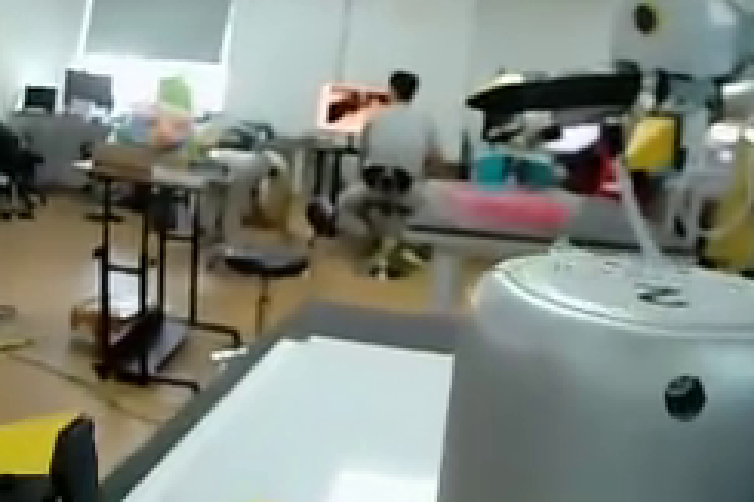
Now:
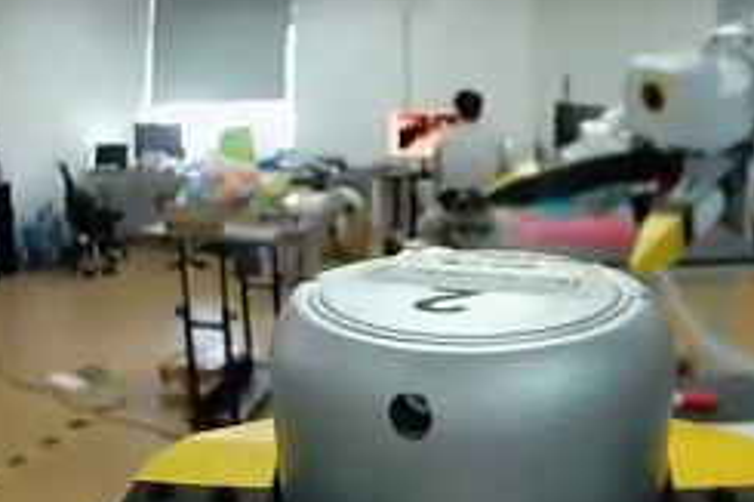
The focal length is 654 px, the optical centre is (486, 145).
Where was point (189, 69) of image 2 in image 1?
[127, 21]
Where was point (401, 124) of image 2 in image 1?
[332, 98]
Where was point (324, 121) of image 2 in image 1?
[255, 88]
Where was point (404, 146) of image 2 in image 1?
[333, 120]
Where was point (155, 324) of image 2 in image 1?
[68, 269]
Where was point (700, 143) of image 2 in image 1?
[687, 67]
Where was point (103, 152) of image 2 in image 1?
[32, 94]
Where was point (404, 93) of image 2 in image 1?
[337, 69]
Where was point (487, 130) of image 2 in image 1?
[418, 113]
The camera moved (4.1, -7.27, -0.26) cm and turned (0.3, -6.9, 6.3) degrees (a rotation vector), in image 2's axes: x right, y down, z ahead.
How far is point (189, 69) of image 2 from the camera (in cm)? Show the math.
Same point in image 1: (127, 21)
Lens distortion: too large to triangulate
Estimated depth ≈ 519.0 cm
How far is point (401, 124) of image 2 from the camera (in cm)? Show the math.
Same point in image 1: (332, 98)
Lens distortion: small
Without the rotation = (332, 98) rotated by (-0.3, 6.9, -6.3) degrees = (409, 115)
Parallax in y = 115 - 124 = -9 px, too small to triangulate
Estimated depth ≈ 489.3 cm
